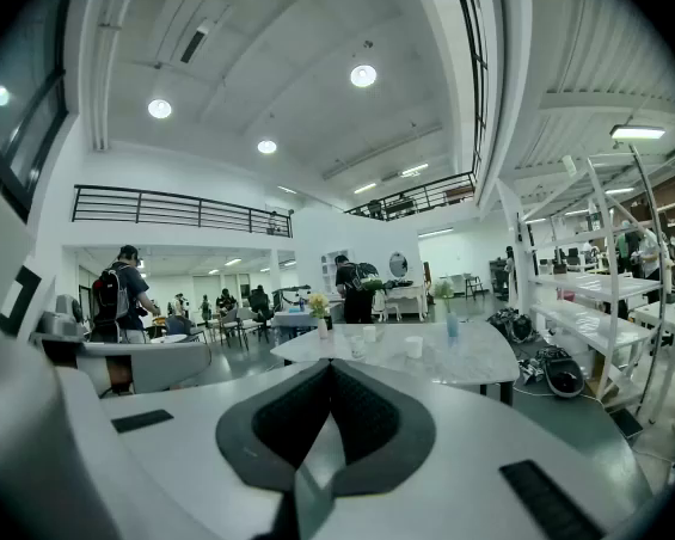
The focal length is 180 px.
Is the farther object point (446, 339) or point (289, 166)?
point (289, 166)

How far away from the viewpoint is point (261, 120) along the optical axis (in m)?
3.872

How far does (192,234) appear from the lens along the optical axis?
3567mm

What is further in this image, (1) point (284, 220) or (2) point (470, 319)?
(1) point (284, 220)

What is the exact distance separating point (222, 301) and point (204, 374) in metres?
2.309

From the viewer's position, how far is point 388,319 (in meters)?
3.954

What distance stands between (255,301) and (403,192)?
5398mm

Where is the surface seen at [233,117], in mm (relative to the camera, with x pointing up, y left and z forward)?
(4188, 2797, 3651)

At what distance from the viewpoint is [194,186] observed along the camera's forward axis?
147.28 inches

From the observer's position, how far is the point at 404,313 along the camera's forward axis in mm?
3923

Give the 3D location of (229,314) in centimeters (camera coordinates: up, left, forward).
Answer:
(-91.4, 219.7, 329.6)

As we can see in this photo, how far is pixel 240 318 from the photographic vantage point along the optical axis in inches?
130.10

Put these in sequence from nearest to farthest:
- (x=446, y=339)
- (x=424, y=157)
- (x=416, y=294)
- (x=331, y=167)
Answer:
(x=446, y=339), (x=416, y=294), (x=424, y=157), (x=331, y=167)

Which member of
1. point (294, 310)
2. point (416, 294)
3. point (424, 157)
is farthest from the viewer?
point (424, 157)

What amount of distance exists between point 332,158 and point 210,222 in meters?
4.773

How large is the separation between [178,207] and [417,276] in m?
5.915

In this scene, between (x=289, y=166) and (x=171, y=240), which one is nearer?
(x=171, y=240)

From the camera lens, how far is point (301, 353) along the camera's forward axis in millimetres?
894

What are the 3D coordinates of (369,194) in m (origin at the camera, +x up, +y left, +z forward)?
(3.018, -1.290, 6.842)

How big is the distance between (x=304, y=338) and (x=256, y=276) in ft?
16.398

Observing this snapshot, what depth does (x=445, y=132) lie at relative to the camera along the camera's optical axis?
4.619 meters

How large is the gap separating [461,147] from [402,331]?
5903mm

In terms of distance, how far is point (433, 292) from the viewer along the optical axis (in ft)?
2.830
